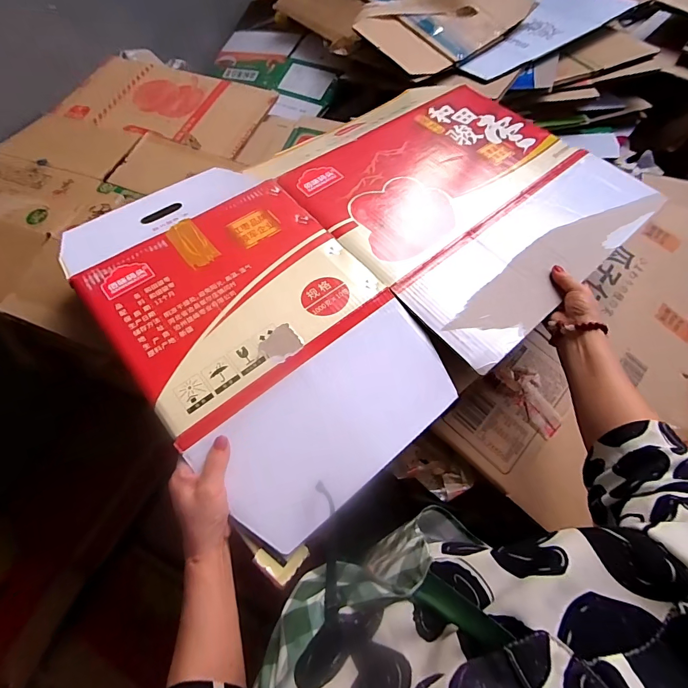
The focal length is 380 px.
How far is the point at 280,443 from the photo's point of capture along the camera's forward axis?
1.401 feet

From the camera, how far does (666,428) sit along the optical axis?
378 millimetres

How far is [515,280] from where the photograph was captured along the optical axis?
0.53 meters

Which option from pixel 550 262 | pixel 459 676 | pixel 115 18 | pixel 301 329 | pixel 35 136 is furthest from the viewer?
pixel 115 18

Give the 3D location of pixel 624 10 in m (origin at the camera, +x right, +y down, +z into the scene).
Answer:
(0.743, -0.884, 1.003)

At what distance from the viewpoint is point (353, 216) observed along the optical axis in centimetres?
57.0

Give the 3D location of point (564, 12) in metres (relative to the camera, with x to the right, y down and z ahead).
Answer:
(0.590, -0.889, 1.013)

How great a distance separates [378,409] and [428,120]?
1.812ft

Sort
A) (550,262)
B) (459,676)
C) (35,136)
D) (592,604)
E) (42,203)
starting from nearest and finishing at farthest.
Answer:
1. (459,676)
2. (592,604)
3. (550,262)
4. (42,203)
5. (35,136)

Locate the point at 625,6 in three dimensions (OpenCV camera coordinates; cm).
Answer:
(74.6, -89.2, 100.2)

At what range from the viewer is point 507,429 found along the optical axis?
0.56m

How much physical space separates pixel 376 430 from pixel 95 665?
1.22 m

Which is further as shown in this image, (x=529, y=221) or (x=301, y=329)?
(x=529, y=221)

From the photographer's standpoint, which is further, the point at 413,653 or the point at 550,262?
the point at 550,262

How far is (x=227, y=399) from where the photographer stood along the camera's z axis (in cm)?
42.7

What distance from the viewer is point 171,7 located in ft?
3.57

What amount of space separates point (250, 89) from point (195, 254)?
61.4 centimetres

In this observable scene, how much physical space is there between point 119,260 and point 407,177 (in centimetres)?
44.4

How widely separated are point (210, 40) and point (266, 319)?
125.8 cm

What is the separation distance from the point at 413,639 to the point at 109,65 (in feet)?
4.32

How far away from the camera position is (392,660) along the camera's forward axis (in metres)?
0.22

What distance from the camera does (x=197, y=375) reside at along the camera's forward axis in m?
0.43

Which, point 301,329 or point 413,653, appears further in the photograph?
point 301,329
